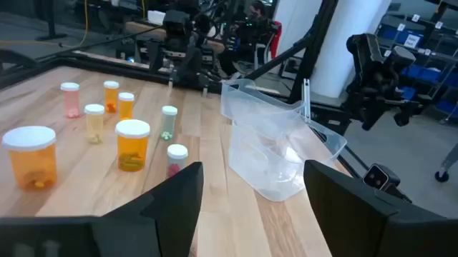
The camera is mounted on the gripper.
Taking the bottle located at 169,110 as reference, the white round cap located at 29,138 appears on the left side in the photo.
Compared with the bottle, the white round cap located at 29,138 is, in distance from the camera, closer.
